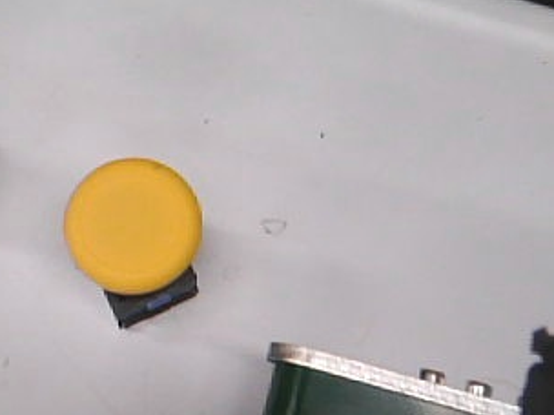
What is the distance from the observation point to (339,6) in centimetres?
35.2

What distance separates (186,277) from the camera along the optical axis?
0.931 ft

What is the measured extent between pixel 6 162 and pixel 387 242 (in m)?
0.141

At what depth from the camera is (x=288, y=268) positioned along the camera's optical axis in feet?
1.050

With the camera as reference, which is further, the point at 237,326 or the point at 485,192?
the point at 485,192

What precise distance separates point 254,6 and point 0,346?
0.520 ft

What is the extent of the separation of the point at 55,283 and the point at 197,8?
0.118 m

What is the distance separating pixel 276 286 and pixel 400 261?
0.152 ft

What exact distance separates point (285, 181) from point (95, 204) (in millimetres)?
98

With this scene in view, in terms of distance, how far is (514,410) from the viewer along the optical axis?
0.812 feet

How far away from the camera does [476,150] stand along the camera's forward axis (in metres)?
0.342

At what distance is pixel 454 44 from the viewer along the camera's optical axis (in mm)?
353

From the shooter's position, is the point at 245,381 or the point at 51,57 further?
the point at 51,57

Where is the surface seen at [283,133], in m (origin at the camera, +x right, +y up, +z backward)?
(0.002, 0.028, -0.335)

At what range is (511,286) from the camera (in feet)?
1.079

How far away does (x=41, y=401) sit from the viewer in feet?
0.983

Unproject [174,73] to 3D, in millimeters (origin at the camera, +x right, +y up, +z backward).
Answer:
(-39, 51, -336)

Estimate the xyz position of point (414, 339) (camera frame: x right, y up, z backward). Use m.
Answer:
(0.048, -0.047, -0.318)

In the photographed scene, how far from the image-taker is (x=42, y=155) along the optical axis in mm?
322

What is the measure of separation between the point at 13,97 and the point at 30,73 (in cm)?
1.1
